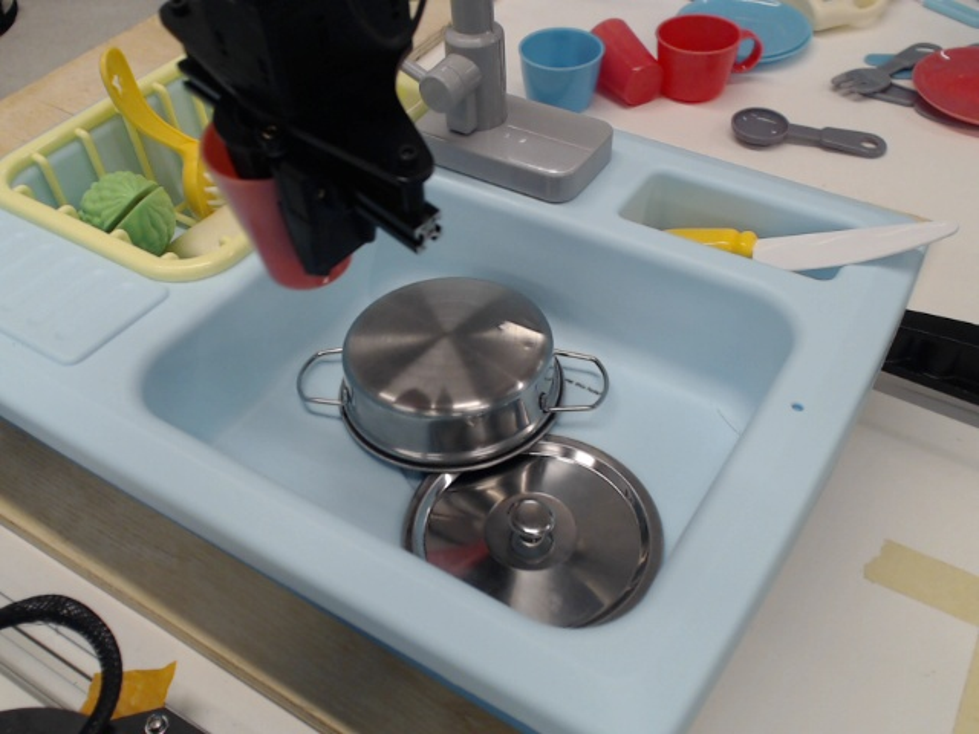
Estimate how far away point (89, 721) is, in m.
0.264
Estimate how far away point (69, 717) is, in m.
0.265
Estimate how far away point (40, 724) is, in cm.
26.4
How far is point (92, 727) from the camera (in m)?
0.263
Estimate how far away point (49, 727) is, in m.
0.263
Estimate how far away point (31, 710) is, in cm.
26.6
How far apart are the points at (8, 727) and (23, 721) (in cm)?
0.4
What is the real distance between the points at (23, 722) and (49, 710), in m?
0.007
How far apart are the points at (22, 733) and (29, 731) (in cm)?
0.2
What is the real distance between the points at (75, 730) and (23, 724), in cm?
1.5
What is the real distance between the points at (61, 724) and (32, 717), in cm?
0.9
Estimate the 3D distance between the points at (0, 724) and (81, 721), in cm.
2.3
